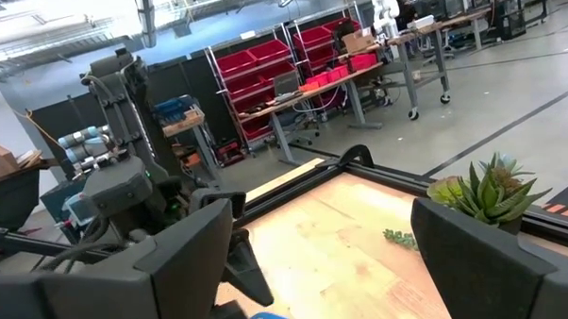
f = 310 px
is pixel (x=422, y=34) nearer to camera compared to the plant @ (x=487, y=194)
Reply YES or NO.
NO
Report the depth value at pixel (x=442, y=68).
about 3.40 meters
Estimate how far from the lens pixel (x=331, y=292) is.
about 0.40 meters
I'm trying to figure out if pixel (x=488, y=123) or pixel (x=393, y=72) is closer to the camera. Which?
pixel (x=488, y=123)
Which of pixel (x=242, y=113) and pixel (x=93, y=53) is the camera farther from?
pixel (x=93, y=53)
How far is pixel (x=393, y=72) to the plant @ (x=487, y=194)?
about 3.41 meters
